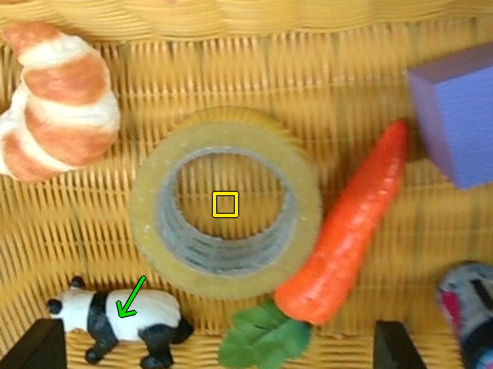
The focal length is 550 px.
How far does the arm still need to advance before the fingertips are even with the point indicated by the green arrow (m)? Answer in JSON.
{"value_m": 0.193}

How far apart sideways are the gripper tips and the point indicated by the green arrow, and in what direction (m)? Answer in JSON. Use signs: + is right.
{"right_m": -0.077}

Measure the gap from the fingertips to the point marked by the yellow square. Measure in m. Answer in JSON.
{"value_m": 0.212}

